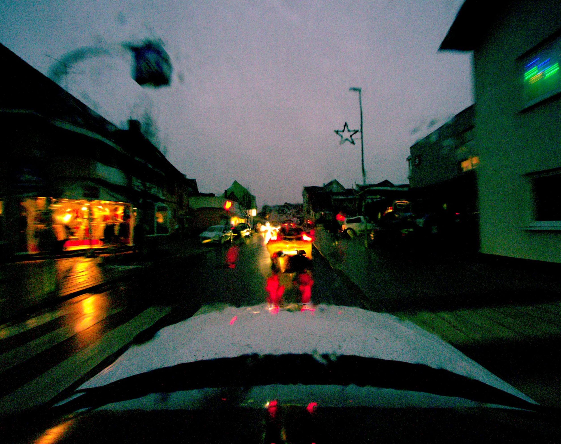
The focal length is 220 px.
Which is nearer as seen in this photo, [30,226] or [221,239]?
[30,226]

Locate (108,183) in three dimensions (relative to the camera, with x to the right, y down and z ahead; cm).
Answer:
(-975, -217, 1266)

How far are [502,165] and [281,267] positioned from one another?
6.75 m

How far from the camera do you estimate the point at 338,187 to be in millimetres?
64590

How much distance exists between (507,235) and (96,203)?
741 inches

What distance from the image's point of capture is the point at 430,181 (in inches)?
1033

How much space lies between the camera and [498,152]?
550 centimetres

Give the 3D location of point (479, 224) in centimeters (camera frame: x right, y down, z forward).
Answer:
(568, 7, 603)

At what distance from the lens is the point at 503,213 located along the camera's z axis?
17.7 ft

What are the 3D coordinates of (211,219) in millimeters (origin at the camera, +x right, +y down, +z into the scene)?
(-8739, -309, 27972)

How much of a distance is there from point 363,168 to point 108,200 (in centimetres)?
1382

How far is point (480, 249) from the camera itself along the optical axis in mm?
6030

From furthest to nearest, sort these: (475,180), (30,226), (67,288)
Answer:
(30,226) → (475,180) → (67,288)

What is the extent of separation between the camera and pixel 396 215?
9.94 meters

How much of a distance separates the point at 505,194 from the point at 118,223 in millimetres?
17203

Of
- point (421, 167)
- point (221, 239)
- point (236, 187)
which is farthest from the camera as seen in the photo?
point (236, 187)

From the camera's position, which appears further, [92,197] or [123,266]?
[92,197]

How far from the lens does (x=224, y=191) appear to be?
170 feet

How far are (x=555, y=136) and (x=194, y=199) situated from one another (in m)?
28.5

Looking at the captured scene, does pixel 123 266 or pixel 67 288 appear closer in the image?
pixel 67 288

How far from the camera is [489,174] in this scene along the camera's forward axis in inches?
225

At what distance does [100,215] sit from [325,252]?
43.8 feet

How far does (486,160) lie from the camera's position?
19.0ft
